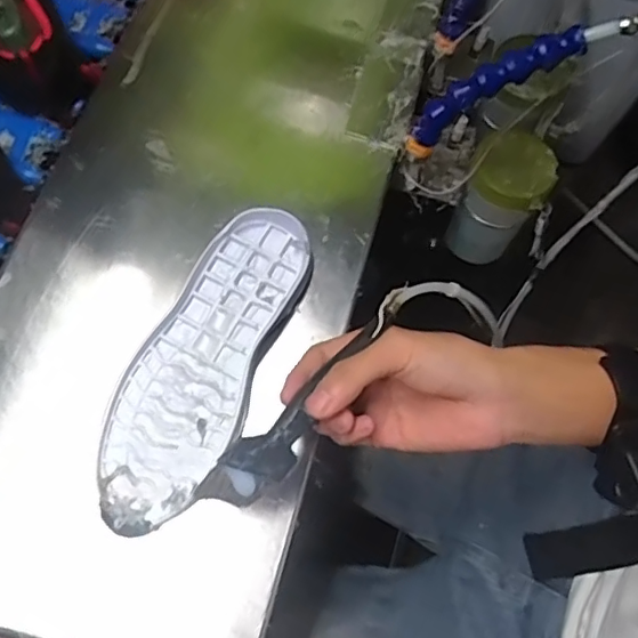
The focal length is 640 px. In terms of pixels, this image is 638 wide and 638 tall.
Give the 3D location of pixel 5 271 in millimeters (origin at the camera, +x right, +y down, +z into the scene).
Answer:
(-218, -34, 452)

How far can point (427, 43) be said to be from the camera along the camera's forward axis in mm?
531

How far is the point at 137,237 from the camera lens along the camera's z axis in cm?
45.8

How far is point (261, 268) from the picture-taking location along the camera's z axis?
0.447 m

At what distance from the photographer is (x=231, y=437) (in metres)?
0.413

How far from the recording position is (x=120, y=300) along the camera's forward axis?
435 mm

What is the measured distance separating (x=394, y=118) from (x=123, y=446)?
0.316 m

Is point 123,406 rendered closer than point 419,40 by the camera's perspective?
Yes

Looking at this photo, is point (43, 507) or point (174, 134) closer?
point (43, 507)

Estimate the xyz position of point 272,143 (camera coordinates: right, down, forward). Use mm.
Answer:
(-63, -237, 847)

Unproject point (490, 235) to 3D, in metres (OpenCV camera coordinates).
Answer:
(0.162, -0.079, 0.589)

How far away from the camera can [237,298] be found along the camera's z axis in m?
0.439

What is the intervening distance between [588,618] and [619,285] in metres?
0.945

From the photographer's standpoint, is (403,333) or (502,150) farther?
(502,150)

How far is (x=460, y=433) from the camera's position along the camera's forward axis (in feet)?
1.211

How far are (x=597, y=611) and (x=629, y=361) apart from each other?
190 mm

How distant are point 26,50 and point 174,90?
0.374 metres

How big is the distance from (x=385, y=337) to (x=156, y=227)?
0.205 meters

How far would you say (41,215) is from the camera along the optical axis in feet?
1.529

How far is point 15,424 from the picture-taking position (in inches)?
16.26

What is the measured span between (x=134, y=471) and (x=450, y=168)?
0.366 m

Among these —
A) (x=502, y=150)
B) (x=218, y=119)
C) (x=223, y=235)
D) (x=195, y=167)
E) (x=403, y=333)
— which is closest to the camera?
(x=403, y=333)

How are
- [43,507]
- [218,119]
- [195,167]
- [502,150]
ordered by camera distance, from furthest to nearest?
[195,167] → [218,119] → [502,150] → [43,507]
